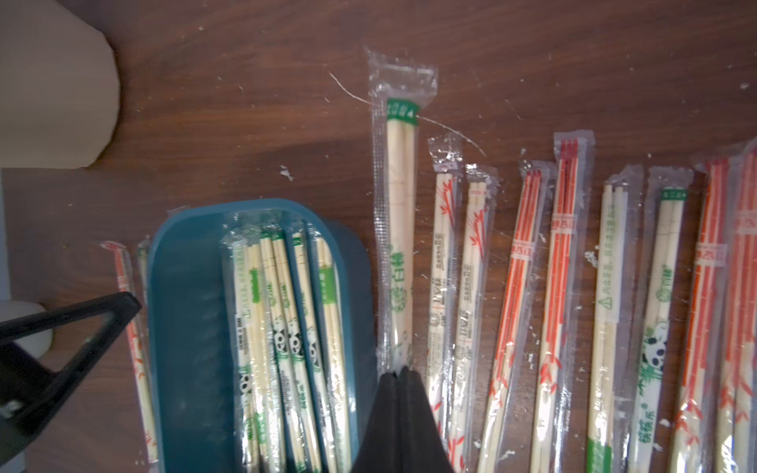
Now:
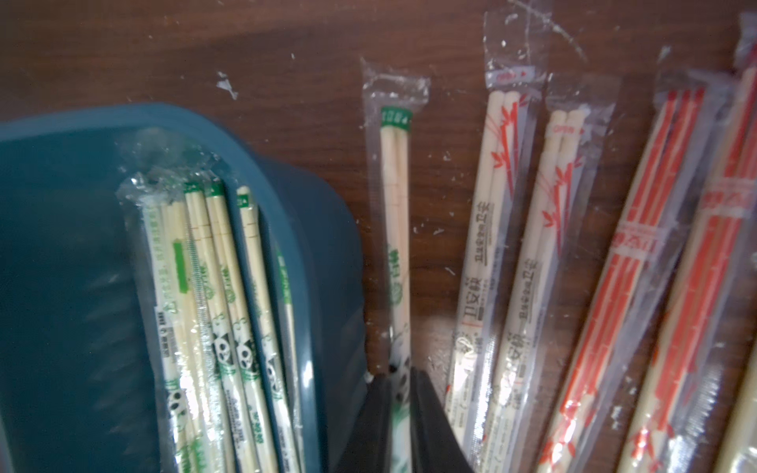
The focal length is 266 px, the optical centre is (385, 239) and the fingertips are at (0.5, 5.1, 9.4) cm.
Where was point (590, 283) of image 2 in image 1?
[504, 277]
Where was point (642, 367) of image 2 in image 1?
[540, 326]
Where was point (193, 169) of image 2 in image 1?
[266, 224]
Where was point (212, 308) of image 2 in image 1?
[274, 312]
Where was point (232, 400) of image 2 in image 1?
[285, 378]
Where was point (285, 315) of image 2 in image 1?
[323, 312]
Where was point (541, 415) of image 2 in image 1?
[487, 365]
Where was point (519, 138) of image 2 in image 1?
[453, 198]
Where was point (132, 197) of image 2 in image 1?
[227, 243]
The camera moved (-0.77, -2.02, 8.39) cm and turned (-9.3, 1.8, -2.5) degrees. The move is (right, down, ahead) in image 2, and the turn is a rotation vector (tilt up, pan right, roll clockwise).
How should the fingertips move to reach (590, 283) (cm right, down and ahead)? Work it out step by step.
In image 1: (504, 277)
Lens distortion: small
Without the rotation = (504, 277) rotated by (9.3, -1.8, 2.5) degrees = (492, 238)
Disparity in x = 492 − 590 = -98 px
Pixels from centre = 492 − 385 = 107 px
Depth = (focal length × move right − pixels from centre × move ahead) / disparity = (266 × (-0.77) − 107 × 8.39) / (-98) = (-204.82 − 897.73) / (-98) = -1102.55 / (-98) = 11.3 cm
Right of the camera ≈ 8.7 cm
Down from the camera ≈ 1.7 cm
From the fingertips = (right, down, depth) − fingertips = (8.7, 1.7, 11.3) − (0.5, 5.1, 9.4) = (8.2, -3.4, 1.9) cm
Is that point where the fingertips would close? no
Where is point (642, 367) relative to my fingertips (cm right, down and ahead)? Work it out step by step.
In image 1: (540, 326)
Lens distortion: small
Without the rotation = (540, 326) rotated by (9.3, -1.8, 2.5) degrees = (520, 285)
Disparity in x = 520 − 642 = -122 px
Pixels from centre = 520 − 385 = 135 px
Depth = (focal length × move right − pixels from centre × move ahead) / disparity = (266 × (-0.77) − 135 × 8.39) / (-122) = (-204.82 − 1132.65) / (-122) = -1337.47 / (-122) = 11.0 cm
Right of the camera ≈ 10.6 cm
Down from the camera ≈ 4.9 cm
From the fingertips = (right, down, depth) − fingertips = (10.6, 4.9, 11.0) − (0.5, 5.1, 9.4) = (10.1, -0.2, 1.6) cm
Is that point where the fingertips would close? no
